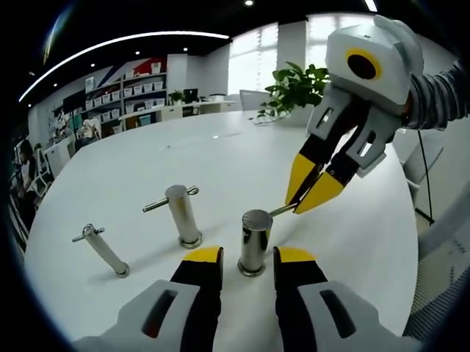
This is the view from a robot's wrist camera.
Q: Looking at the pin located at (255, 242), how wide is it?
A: 0.018 m
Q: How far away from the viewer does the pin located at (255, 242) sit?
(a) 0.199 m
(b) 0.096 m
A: (b)
